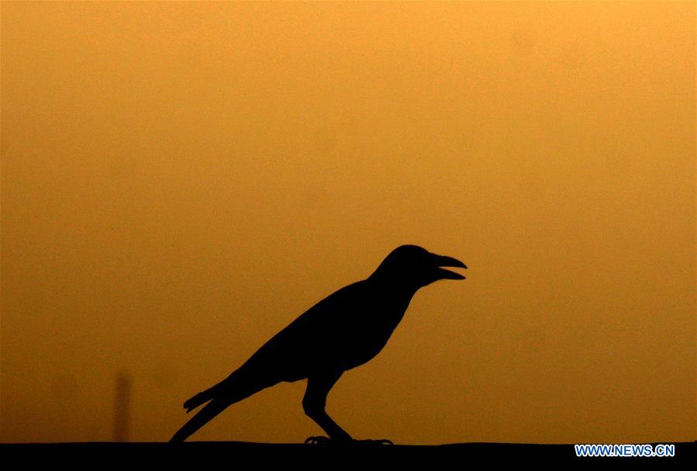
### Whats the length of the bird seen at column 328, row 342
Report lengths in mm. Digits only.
375

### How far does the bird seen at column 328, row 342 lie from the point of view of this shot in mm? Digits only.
1195

